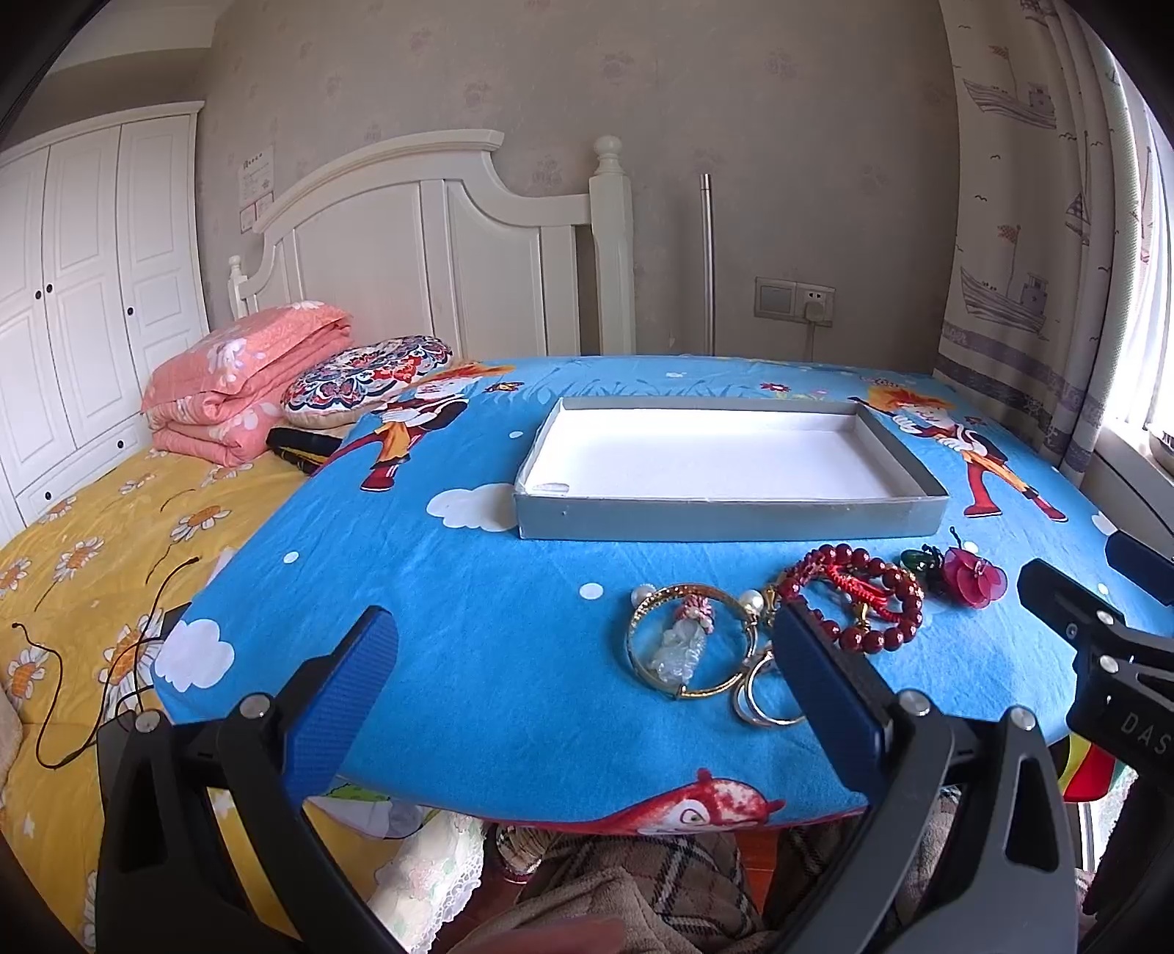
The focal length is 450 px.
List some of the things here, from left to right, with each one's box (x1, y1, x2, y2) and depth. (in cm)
1. pink folded blanket: [142, 302, 351, 430]; 76.7 cm
2. pink folded blanket: [152, 382, 288, 467]; 82.2 cm
3. white headboard: [229, 130, 635, 360]; 95.7 cm
4. patterned pillow: [282, 335, 452, 430]; 70.7 cm
5. gray box: [514, 396, 949, 542]; 34.4 cm
6. gold bangle: [625, 583, 757, 699]; 21.2 cm
7. red bead bracelet: [774, 543, 924, 653]; 20.4 cm

